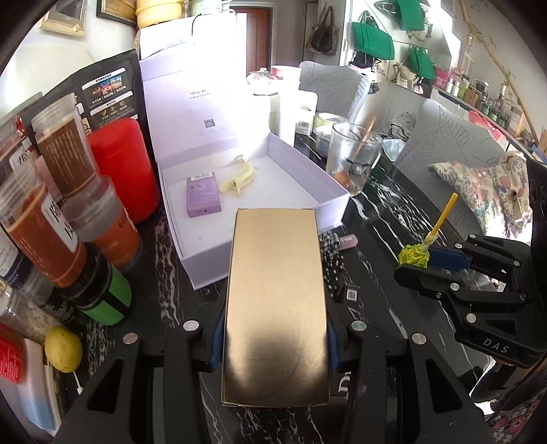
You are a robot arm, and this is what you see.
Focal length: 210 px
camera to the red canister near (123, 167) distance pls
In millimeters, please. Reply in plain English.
Measured from the camera, the red canister near (123, 167) is 215 millimeters away.
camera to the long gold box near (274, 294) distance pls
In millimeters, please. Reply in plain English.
Measured from the camera, the long gold box near (274, 294) is 89 millimeters away.
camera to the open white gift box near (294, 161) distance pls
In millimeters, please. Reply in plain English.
Measured from the camera, the open white gift box near (294, 161) is 344 millimeters away.
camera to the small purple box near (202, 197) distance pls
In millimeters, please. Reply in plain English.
Measured from the camera, the small purple box near (202, 197) is 300 millimeters away.
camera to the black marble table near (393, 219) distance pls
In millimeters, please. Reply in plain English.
Measured from the camera, the black marble table near (393, 219) is 315 millimeters away.
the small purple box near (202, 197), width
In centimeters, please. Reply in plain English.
For the small purple box near (202, 197), the width is 5.0 centimeters.
